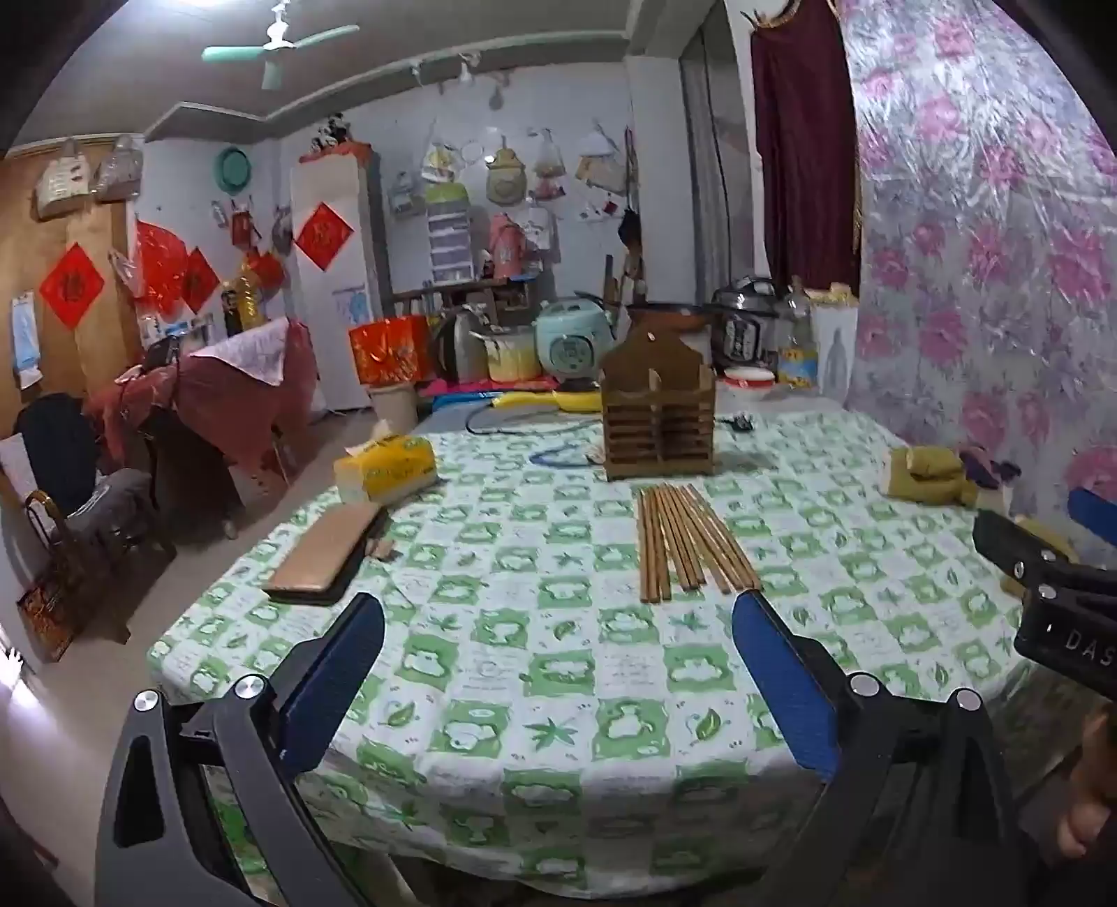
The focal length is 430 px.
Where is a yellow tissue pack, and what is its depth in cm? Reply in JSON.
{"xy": [385, 470], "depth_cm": 51.4}
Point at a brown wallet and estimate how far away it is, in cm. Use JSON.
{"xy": [320, 568], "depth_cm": 36.1}
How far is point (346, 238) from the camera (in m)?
2.06
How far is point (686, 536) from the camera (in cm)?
41.3
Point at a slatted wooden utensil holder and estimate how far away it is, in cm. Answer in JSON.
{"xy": [657, 385], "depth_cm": 51.4}
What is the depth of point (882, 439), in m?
0.62
